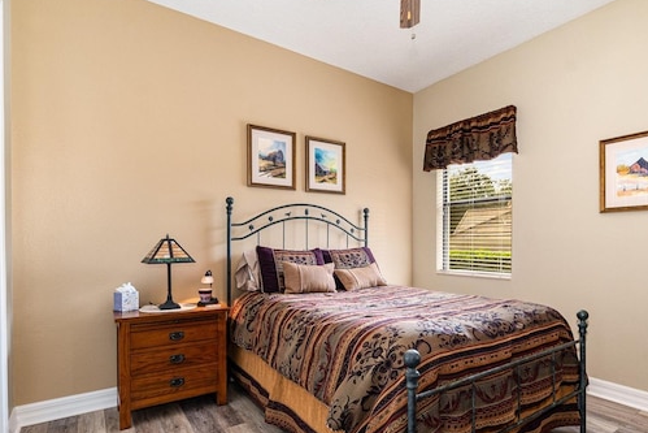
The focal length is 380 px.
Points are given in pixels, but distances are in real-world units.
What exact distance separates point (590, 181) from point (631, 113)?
0.53m

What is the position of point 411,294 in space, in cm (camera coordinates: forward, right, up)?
(282, 66, -59)

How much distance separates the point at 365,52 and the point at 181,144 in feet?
6.22

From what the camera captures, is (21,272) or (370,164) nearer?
(21,272)

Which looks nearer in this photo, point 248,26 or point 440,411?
point 440,411

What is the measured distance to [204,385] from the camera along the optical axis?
2.56m

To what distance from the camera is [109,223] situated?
2780 millimetres

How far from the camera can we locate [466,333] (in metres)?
1.75

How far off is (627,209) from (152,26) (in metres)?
3.75

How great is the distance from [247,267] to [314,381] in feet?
4.63

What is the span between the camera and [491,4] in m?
2.89

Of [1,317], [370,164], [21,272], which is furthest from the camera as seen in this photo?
[370,164]

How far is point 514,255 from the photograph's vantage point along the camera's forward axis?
3394mm

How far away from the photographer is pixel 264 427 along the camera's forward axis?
230 cm

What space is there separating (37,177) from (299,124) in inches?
80.9

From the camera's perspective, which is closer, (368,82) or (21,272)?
(21,272)

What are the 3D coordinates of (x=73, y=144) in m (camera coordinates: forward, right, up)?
(2.70, -1.67, 0.47)

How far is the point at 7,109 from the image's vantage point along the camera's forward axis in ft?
7.68

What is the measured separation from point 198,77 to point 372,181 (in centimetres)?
195

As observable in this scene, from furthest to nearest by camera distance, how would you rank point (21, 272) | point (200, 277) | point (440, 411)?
point (200, 277)
point (21, 272)
point (440, 411)

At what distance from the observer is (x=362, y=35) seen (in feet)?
11.2

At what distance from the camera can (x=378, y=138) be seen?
4.26 metres

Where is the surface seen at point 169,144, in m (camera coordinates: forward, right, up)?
(3.04, -1.17, 0.54)
